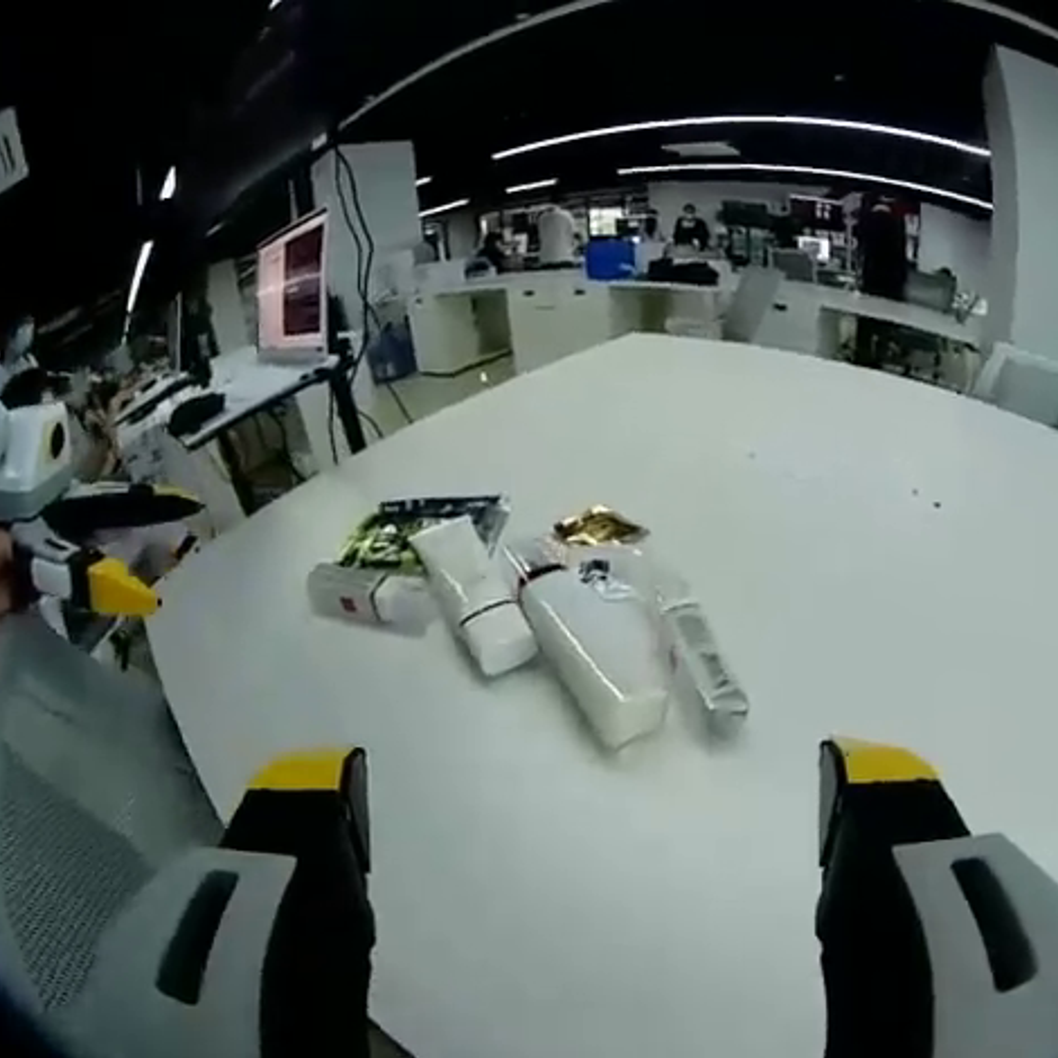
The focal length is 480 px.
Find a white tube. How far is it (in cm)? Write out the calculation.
Position in the image: (469, 586)
Opposite edges: (443, 611), (506, 580)
Size in pixels = √((506 - 443)² + (611 - 580)²) = 70 px
Real size ≈ 4.9 cm
Distance from the camera = focal length × real size / size in pixels = 480 × 4.9 / 70 = 33.6 cm
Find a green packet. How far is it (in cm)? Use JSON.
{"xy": [379, 545], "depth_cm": 42.2}
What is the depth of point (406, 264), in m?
3.233
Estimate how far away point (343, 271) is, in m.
3.377
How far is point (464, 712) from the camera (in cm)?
27.4
